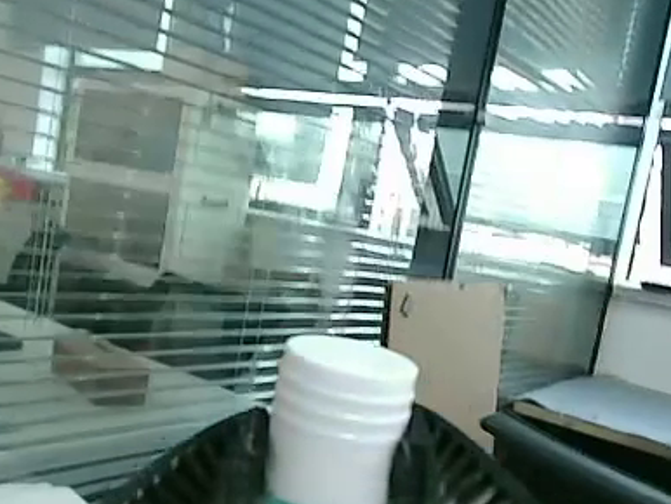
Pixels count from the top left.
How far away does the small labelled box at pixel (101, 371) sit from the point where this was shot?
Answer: 85.0 cm
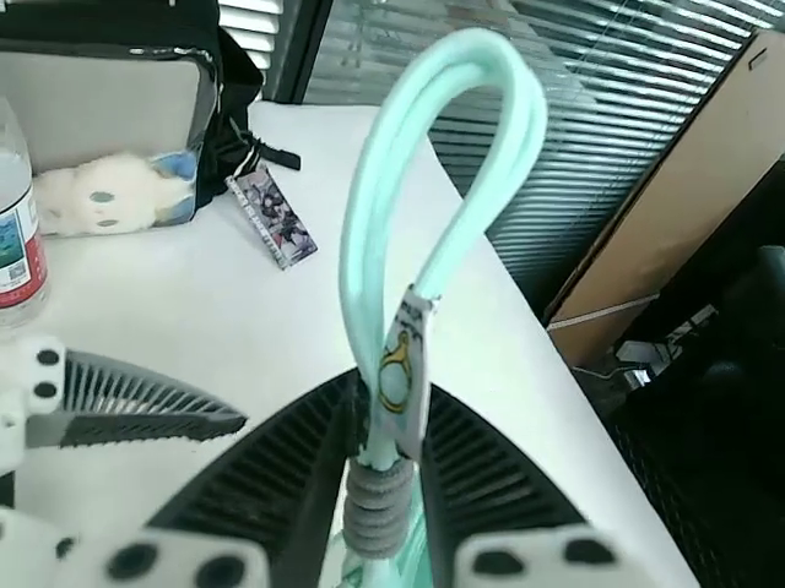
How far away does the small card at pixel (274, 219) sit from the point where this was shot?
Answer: 52.4 cm
